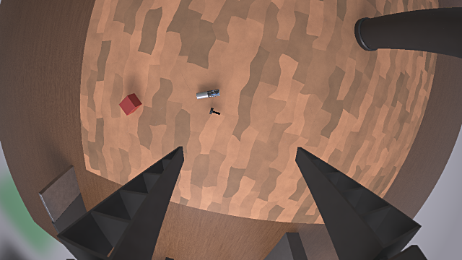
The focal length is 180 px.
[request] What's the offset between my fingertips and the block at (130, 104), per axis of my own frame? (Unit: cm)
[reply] That's 23.5 cm to the left, 0.5 cm up and 21.1 cm forward.
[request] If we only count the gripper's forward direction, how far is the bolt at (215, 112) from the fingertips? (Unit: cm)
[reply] Looks like 23.6 cm.
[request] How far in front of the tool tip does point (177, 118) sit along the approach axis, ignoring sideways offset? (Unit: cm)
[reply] Estimated 24.5 cm.
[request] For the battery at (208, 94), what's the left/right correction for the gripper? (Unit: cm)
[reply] About 5.6 cm to the left.
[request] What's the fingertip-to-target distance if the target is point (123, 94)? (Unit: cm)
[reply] 36.8 cm from the fingertips.
